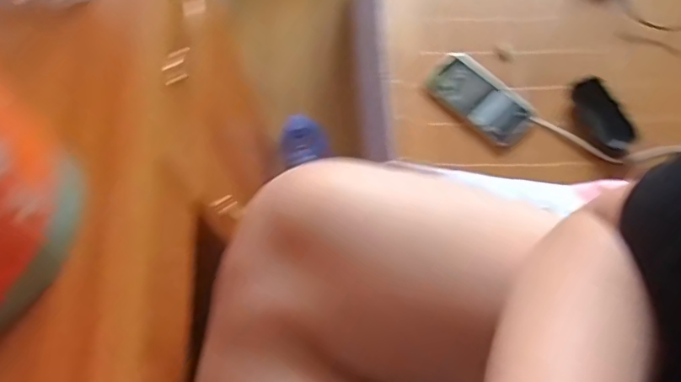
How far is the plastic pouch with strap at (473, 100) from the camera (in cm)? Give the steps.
Edges: (437, 66), (524, 134)
Physical size ~ 15.3 cm
Size in the image = sqrt((524 - 437)**2 + (134 - 66)**2) = 110 px
Focal length ~ 530 px
Distance = focal length * physical size / size in the image = 530 * 15.3 / 110 = 73.7 cm
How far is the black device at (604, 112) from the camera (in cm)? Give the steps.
Edges: (574, 83), (626, 154)
Physical size ~ 11.9 cm
Size in the image = sqrt((626 - 574)**2 + (154 - 83)**2) = 88 px
Distance = focal length * physical size / size in the image = 530 * 11.9 / 88 = 71.7 cm
